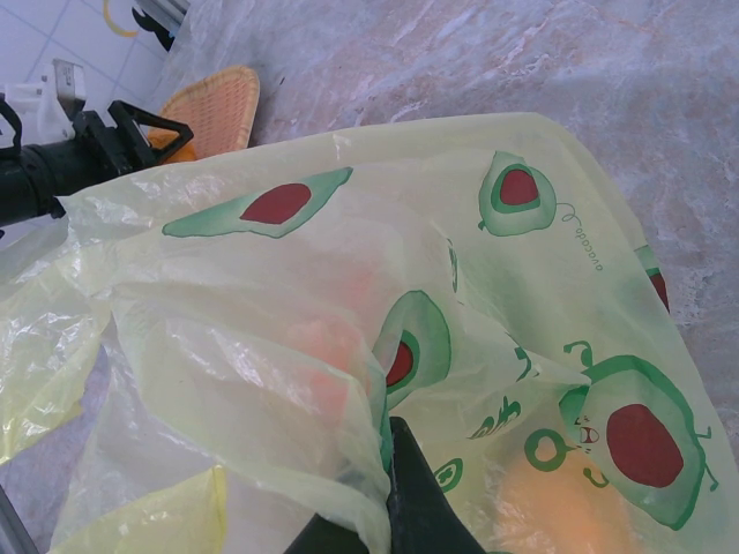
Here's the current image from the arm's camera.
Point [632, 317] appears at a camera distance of 0.176 m.
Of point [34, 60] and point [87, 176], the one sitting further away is point [34, 60].
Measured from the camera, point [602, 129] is 0.267 m away.
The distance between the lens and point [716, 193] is 0.224 m.
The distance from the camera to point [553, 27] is 0.308 m.
